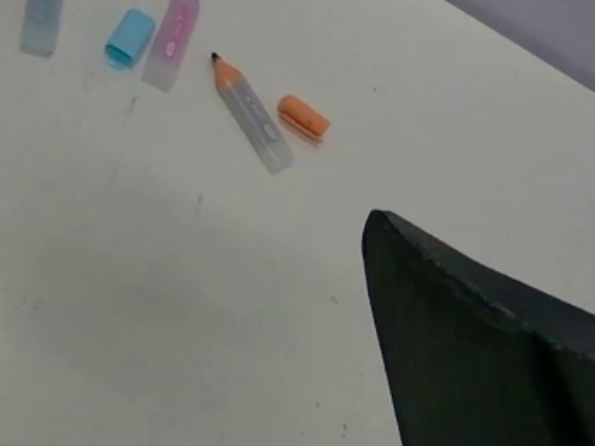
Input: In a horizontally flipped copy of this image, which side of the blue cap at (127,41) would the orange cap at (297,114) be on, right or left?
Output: left
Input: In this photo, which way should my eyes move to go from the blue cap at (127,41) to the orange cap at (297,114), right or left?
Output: right
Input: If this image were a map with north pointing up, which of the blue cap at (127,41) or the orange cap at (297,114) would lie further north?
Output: the blue cap
